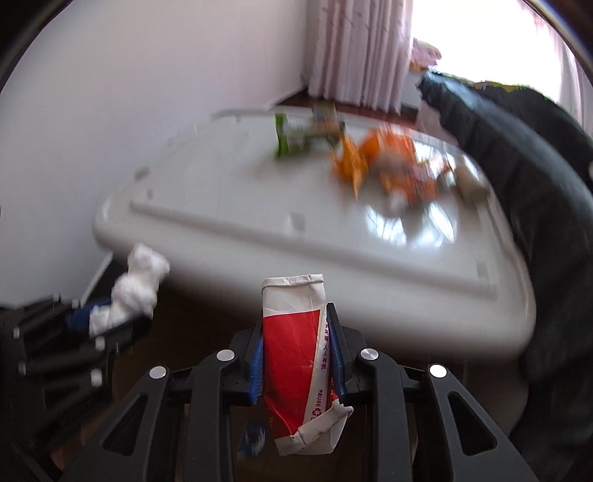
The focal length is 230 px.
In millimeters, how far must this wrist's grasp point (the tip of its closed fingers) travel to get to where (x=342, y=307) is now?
56

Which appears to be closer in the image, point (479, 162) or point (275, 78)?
point (479, 162)

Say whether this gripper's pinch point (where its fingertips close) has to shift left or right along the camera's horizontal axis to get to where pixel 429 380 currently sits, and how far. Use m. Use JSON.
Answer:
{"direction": "right", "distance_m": 0.043}

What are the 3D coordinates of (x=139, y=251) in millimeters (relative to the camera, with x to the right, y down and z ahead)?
(-117, -5, 139)

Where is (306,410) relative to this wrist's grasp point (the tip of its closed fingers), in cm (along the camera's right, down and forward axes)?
(0.2, 2.4, -5.4)

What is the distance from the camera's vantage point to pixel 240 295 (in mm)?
185

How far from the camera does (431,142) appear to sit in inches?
15.21

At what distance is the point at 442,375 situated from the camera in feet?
0.196

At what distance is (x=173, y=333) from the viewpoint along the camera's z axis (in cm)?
33.8

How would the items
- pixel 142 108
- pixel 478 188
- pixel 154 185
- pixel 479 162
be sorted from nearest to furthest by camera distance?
1. pixel 478 188
2. pixel 154 185
3. pixel 479 162
4. pixel 142 108

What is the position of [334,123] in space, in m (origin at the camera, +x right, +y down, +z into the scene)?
(0.054, -0.201, 0.298)

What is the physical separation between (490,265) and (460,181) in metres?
0.141

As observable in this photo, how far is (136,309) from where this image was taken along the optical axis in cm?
12.3

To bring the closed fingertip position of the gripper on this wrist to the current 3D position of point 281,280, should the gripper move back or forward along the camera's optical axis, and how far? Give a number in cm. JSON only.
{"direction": "back", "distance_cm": 2.8}

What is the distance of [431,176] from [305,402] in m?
0.292

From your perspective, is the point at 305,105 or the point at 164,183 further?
the point at 305,105

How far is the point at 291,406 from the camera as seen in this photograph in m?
0.076

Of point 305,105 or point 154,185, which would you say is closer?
point 154,185

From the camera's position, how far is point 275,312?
0.310ft

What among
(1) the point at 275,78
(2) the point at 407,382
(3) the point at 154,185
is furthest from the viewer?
(1) the point at 275,78

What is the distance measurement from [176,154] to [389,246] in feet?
1.223

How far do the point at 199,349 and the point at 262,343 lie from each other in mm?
405

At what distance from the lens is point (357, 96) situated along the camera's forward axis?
1.496 metres

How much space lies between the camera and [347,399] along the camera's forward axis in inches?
2.45

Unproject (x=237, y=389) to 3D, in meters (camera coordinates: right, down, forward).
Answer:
(-0.020, 0.042, 0.063)

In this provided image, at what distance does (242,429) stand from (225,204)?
16.70 inches

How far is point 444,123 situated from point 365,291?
0.754 m
